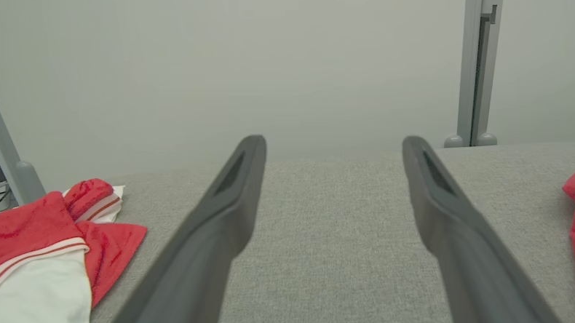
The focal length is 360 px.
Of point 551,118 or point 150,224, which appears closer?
point 150,224

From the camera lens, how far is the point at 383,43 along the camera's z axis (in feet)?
2.083

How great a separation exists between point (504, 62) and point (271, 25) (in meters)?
0.454

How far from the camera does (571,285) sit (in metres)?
0.224

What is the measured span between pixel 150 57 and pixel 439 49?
0.561 meters

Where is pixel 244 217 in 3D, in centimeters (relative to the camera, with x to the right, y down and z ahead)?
(-0.9, 1.3, 8.6)

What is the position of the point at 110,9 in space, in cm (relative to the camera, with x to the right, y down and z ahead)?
(-32.8, -28.5, 68.5)

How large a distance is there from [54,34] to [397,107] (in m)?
0.685

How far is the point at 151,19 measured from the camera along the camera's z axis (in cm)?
68.2

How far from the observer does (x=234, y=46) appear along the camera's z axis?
0.685 metres

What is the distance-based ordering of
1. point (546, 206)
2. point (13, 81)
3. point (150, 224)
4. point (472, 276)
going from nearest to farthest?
point (472, 276) < point (546, 206) < point (150, 224) < point (13, 81)

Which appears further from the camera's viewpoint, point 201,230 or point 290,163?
point 290,163

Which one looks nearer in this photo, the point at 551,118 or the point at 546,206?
the point at 546,206

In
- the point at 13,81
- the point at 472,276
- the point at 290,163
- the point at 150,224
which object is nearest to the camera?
the point at 472,276

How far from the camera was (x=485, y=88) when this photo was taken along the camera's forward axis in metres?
0.649

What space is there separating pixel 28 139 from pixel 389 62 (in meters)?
0.806

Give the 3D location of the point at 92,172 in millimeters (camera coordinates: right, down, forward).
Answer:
(-435, 23, 881)

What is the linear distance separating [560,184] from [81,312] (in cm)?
42.6

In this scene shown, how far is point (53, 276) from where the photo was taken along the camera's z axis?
305mm

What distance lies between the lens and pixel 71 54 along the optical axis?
0.742 metres

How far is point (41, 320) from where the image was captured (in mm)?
273

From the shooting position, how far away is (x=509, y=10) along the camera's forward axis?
568 mm

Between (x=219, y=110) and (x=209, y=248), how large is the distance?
27.63 inches
